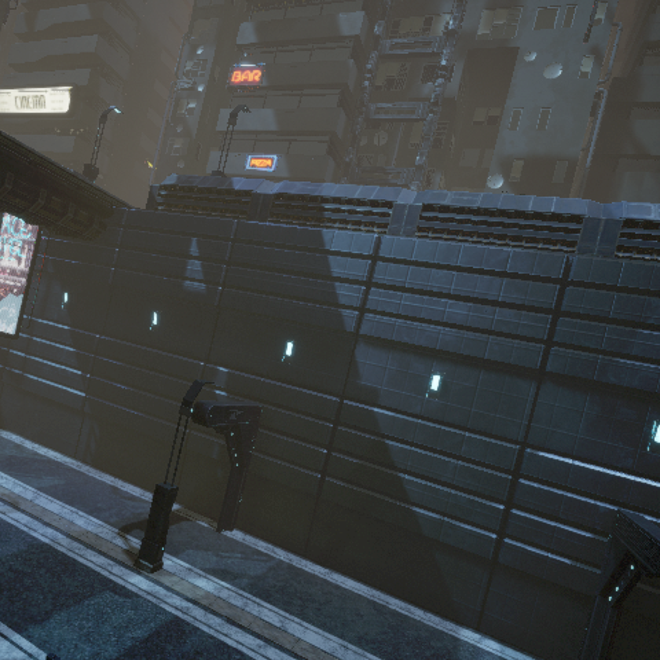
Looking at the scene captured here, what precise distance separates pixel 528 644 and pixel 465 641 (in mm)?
1966

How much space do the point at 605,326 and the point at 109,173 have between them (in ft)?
145

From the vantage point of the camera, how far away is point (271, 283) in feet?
56.5

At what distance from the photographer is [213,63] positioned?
3471 cm

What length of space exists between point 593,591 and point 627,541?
2.34 meters

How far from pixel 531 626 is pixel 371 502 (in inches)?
227

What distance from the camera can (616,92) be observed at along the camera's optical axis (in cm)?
2809

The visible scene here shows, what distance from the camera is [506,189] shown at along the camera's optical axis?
27.6m

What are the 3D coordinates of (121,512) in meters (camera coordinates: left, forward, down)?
(7.66, 15.05, 6.70)

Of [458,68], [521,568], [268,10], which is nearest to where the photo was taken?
[521,568]

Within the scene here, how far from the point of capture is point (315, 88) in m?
29.7

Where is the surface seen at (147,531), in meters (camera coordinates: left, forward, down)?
(5.24, 11.77, 5.79)

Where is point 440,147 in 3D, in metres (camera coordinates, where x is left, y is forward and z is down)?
(-7.16, 31.07, -11.85)

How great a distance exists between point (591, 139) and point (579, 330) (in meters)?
18.6

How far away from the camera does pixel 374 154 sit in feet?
101

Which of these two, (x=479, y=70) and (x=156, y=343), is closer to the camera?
(x=156, y=343)

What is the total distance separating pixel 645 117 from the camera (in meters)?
27.8

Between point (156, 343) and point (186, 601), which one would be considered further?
point (156, 343)

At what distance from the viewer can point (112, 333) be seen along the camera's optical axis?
19.7 metres

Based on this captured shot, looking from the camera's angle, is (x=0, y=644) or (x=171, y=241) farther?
(x=171, y=241)

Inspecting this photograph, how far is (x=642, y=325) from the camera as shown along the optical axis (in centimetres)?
1325

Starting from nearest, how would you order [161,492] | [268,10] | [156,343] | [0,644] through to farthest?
1. [0,644]
2. [161,492]
3. [156,343]
4. [268,10]

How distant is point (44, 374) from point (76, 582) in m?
13.3
